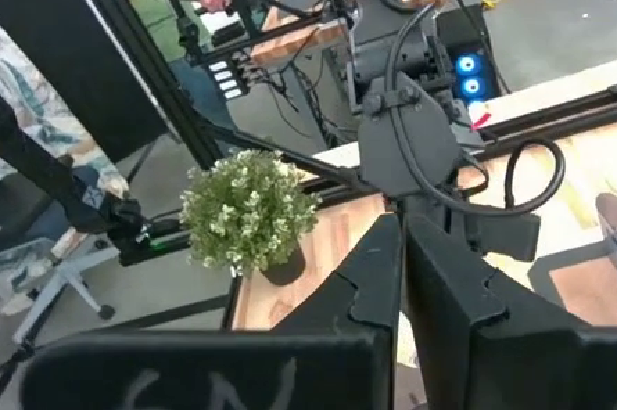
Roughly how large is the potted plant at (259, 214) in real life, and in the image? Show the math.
Real size ≈ 17.8 cm
Opposite edges: (183, 196), (311, 227)
Size in pixels = √((311 − 183)² + (227 − 196)²) = 132 px
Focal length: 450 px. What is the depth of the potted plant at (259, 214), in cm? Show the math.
Depth = focal length × real size / size in pixels = 450 × 17.8 / 132 = 60.7 cm
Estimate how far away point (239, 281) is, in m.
0.74
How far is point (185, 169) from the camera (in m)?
3.02
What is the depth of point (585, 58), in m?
2.49
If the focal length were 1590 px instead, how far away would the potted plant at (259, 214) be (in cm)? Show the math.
Depth = focal length × real size / size in pixels = 1590 × 17.8 / 132 = 214.4 cm
